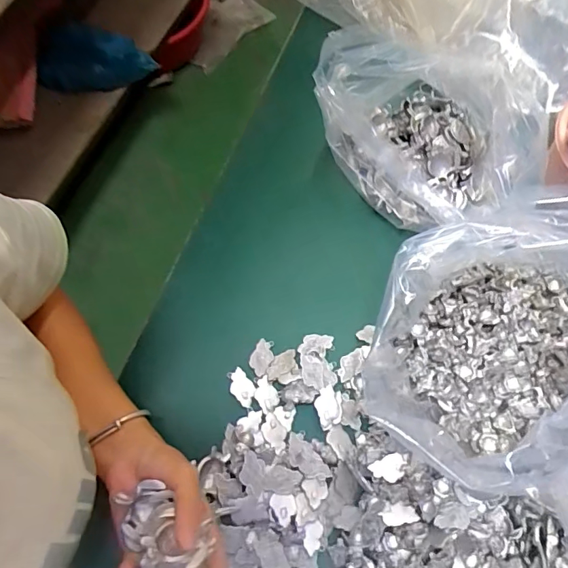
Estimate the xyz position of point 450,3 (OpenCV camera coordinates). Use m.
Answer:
(0.202, -0.341, 0.561)

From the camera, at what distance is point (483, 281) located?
1.472 feet

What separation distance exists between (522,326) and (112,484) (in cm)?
37.0

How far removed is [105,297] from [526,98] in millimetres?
1120

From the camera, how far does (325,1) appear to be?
60.9 centimetres

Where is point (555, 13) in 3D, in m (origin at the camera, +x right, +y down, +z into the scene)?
(0.320, -0.319, 0.543)

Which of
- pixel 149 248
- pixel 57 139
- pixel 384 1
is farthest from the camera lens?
pixel 149 248

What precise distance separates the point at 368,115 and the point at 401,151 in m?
0.058

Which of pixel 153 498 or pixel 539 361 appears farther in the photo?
pixel 539 361

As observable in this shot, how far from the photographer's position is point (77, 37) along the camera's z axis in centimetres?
111.3

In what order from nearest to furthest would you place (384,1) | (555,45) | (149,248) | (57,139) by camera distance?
(555,45) → (384,1) → (57,139) → (149,248)

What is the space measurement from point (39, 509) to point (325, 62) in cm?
42.8

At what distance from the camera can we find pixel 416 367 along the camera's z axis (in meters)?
0.430

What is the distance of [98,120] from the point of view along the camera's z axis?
44.52 inches

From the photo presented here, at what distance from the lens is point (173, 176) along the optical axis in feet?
4.411

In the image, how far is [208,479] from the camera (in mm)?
421

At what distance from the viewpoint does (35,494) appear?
0.881ft

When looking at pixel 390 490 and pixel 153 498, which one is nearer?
pixel 153 498

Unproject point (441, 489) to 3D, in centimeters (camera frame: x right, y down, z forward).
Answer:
(13.5, 17.6, 39.5)

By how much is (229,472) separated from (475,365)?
24.2cm

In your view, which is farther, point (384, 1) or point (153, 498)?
point (384, 1)

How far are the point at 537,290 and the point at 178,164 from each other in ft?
3.683

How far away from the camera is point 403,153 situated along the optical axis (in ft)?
1.746
